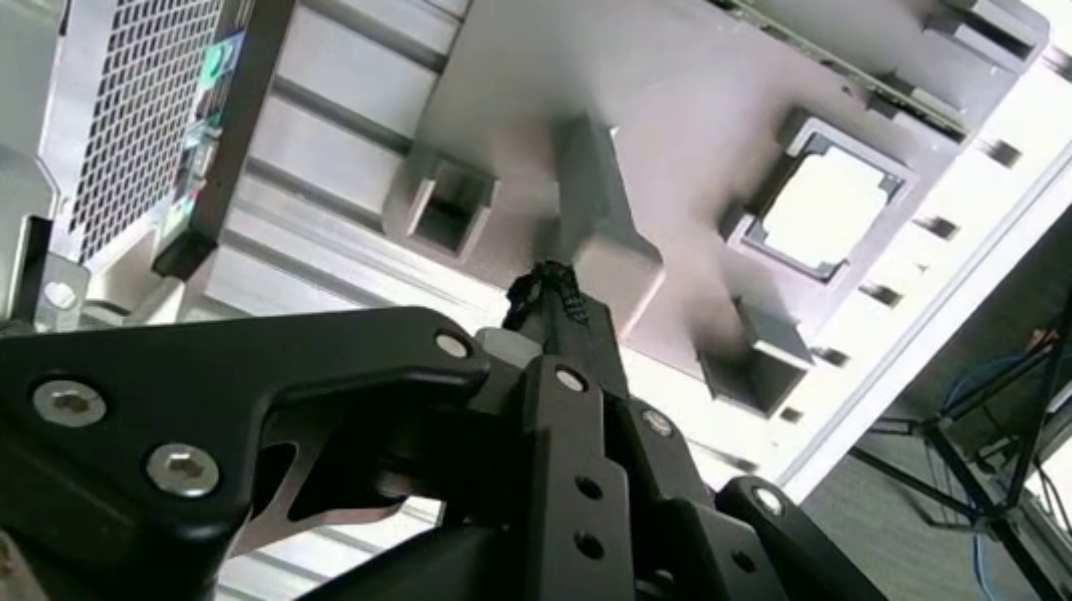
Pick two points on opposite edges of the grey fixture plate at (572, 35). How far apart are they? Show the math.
Physical span ≈ 21.6 cm
Edges: (475, 1), (918, 203)
Apparent span = √((918 − 475)² + (203 − 1)²) = 487 px
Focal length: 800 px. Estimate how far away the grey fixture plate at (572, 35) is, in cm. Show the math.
Depth = focal length × physical span / apparent span = 800 × 21.6 / 487 = 35.5 cm
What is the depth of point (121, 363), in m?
0.084
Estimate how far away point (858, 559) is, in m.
1.631
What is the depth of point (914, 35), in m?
0.321
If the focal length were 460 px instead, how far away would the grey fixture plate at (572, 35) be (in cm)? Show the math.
Depth = focal length × physical span / apparent span = 460 × 21.6 / 487 = 20.4 cm
